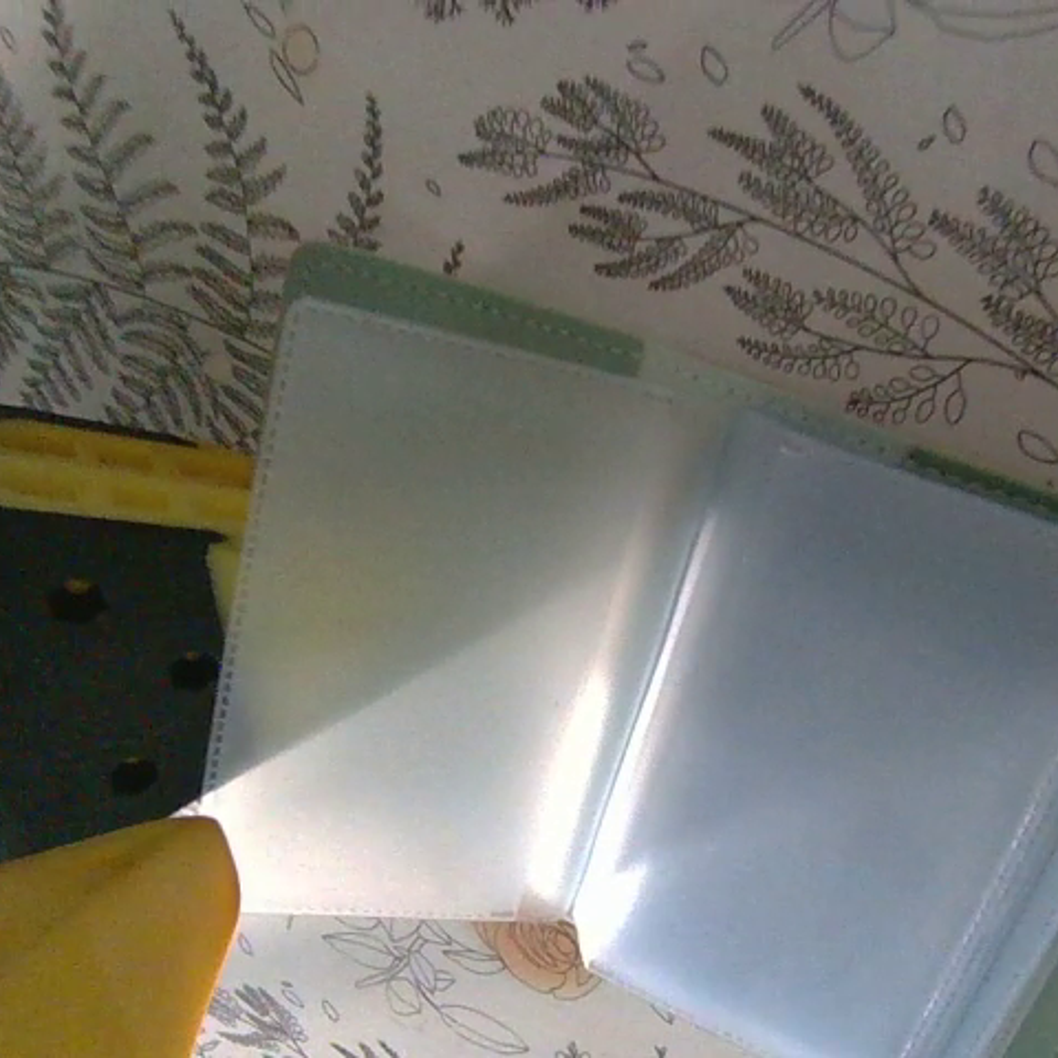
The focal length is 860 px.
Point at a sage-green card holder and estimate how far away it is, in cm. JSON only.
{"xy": [618, 640], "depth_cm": 13.7}
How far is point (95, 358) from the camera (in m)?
0.17
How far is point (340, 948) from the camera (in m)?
0.18
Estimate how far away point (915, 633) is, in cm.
12.0
